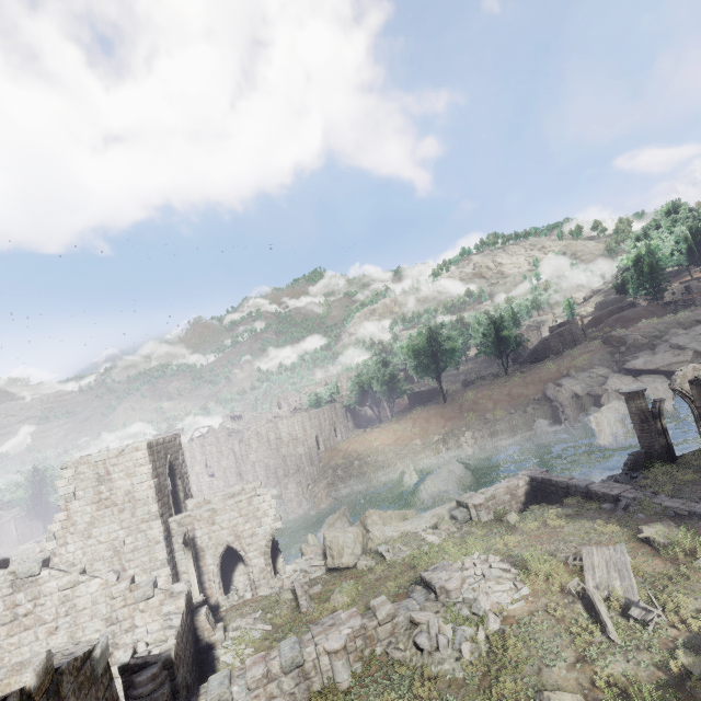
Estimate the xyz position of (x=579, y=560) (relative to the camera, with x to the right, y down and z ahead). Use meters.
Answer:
(8.84, 8.08, 13.50)

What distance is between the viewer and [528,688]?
9.33m

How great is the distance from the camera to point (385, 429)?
51969 mm

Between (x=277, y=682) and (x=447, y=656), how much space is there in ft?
17.9

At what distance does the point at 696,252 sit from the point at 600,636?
310 feet

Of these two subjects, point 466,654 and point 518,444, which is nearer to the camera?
point 466,654

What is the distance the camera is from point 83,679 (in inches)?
247

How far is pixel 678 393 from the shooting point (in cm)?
2016

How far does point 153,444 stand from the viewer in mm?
20312

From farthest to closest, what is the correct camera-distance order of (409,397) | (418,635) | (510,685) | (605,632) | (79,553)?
(409,397), (79,553), (418,635), (605,632), (510,685)

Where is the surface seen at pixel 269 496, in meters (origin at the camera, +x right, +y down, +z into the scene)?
(-4.80, 8.72, 20.91)

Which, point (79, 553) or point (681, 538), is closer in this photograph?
point (681, 538)

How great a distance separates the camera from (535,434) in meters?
40.8

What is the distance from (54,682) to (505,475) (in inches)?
1380

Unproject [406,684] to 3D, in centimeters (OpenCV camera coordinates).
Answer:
(171, 1013, 1065)

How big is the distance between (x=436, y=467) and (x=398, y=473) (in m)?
4.48

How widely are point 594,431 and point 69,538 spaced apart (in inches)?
1707

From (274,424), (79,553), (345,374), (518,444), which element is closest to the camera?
(79,553)

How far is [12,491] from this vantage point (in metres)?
65.4

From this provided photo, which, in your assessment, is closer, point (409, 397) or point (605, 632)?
point (605, 632)

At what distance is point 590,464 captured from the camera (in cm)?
3114

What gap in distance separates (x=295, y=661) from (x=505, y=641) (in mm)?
6735

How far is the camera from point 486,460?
1507 inches
